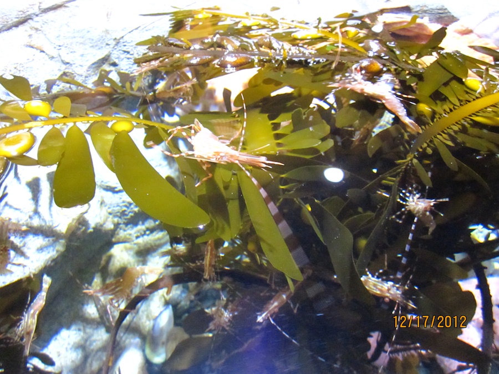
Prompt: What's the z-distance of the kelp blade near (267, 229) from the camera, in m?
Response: 0.361 metres

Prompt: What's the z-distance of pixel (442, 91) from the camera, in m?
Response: 0.410 metres

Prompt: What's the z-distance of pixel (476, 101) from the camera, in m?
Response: 0.385 metres

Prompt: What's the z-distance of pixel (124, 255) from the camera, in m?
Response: 0.505 metres

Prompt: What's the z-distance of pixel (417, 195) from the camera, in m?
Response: 0.402 metres

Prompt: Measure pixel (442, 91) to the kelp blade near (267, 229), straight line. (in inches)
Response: 10.1 inches

